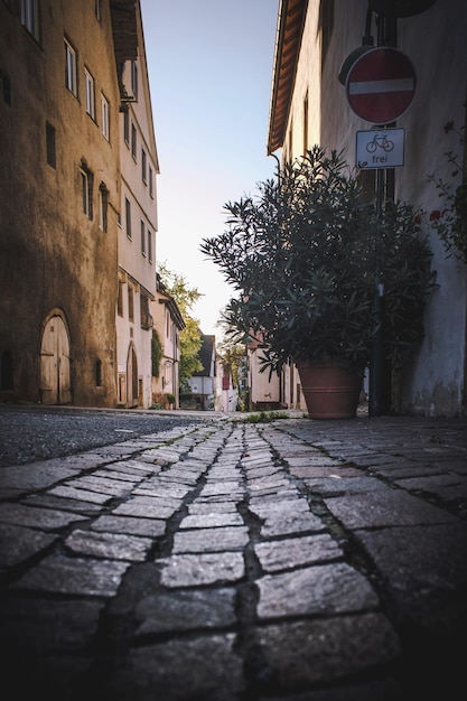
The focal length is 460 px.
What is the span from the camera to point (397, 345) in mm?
5211

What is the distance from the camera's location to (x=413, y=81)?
15.4ft

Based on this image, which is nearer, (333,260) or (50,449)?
(50,449)

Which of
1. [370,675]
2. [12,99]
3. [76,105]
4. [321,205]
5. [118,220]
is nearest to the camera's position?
[370,675]

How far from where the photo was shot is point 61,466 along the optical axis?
2143 millimetres

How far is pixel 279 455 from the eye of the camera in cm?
283

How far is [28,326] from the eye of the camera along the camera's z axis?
7945 mm

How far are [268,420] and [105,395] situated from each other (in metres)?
7.11

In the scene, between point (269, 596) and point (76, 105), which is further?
point (76, 105)

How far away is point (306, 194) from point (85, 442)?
3.95 meters

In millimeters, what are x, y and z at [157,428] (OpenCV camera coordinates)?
(-793, 811, 4777)

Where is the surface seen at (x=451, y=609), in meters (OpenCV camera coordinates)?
(0.40, 0.48, 0.84)

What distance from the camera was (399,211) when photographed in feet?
17.4

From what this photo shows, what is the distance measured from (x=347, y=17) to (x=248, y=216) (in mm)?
5111

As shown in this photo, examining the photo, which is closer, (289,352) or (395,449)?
(395,449)

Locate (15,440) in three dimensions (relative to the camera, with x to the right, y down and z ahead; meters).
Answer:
(-1.29, 0.53, 2.71)

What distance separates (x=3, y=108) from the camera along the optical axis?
7.36 metres

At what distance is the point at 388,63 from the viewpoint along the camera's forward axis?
186 inches

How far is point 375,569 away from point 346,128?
8.67 m

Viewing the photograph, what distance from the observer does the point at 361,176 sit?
730 cm

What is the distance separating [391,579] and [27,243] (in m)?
8.40

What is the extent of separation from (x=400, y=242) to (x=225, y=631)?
16.3ft

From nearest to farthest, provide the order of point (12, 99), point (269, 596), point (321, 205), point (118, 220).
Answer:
1. point (269, 596)
2. point (321, 205)
3. point (12, 99)
4. point (118, 220)
